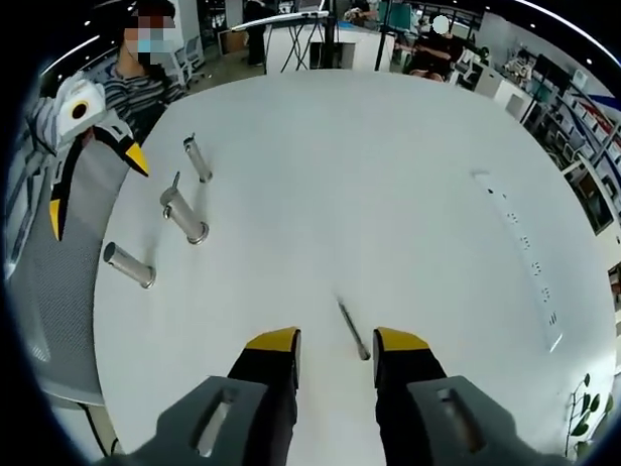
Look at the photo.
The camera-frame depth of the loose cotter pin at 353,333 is 14.9 cm.
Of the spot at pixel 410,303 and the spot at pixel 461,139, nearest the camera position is the spot at pixel 410,303.
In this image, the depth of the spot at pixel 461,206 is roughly 21.0 cm.
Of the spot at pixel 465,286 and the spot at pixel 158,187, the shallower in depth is the spot at pixel 465,286.
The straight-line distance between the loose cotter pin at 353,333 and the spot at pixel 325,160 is 18.9 cm.
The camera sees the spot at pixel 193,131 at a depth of 30.2 cm.
